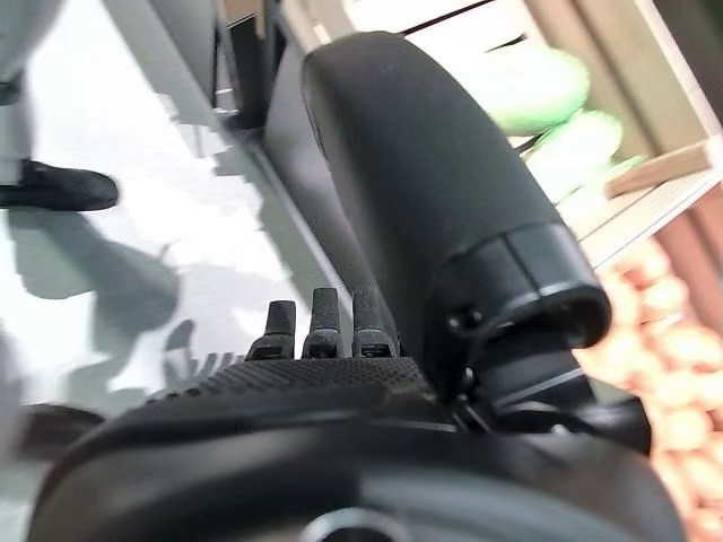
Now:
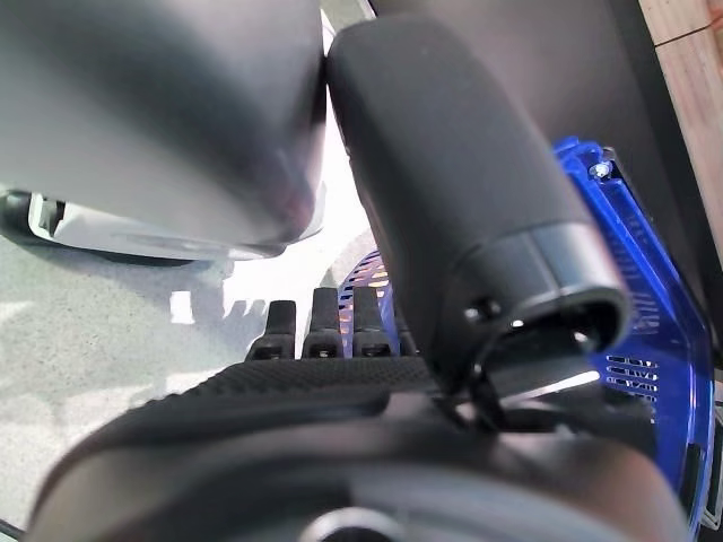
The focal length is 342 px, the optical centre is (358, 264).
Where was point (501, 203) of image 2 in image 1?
moved
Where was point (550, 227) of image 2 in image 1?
moved
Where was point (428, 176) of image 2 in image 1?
moved
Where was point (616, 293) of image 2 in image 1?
on the gripper
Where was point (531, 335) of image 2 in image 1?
on the gripper
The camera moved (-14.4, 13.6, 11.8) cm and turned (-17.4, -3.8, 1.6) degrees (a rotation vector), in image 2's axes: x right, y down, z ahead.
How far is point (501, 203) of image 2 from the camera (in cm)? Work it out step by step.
In image 1: it moved, so can't triangulate
Depth ~ 5.6 cm
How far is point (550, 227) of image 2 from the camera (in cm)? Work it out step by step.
In image 1: it moved, so can't triangulate
Depth ~ 5.3 cm
